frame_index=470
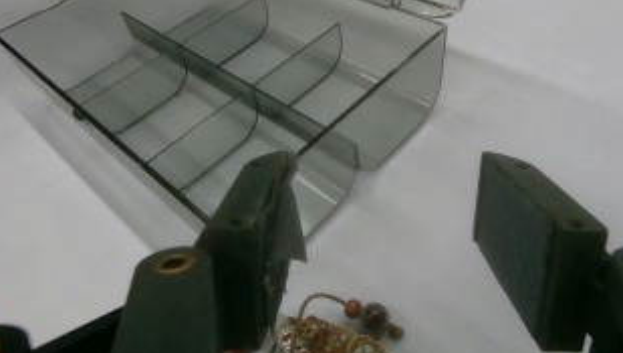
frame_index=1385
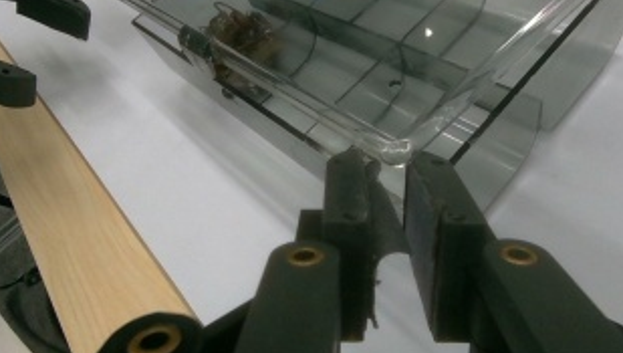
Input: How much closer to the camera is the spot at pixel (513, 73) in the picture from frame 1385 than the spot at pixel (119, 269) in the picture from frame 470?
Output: 2.3 inches
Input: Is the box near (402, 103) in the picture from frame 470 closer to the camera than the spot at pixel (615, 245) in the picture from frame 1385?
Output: no
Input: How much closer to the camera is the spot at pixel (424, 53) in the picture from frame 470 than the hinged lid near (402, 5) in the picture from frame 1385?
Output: 2.2 inches
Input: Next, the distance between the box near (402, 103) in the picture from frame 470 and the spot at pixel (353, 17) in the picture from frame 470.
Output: approx. 2.5 inches
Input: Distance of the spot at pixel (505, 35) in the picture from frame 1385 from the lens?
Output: approx. 7.4 inches
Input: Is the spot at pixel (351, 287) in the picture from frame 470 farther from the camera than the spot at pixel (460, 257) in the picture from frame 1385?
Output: yes
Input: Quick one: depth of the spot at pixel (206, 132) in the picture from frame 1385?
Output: approx. 8.9 inches
